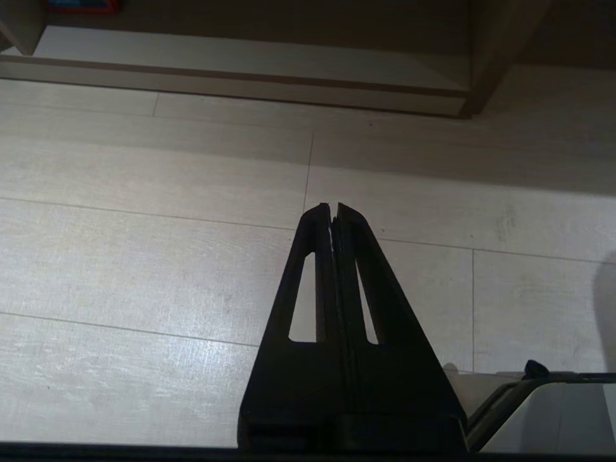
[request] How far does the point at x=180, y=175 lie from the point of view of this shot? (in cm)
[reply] It's roughly 73.9 cm from the lens.
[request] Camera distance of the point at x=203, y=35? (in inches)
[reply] Estimated at 29.3 in.
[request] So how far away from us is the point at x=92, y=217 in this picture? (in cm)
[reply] Its depth is about 71.4 cm.
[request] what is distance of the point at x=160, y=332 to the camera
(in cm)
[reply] The depth is 65.1 cm.
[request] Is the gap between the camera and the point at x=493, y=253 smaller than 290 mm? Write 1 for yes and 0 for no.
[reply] 0
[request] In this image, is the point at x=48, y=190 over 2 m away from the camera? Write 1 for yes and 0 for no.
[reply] 0
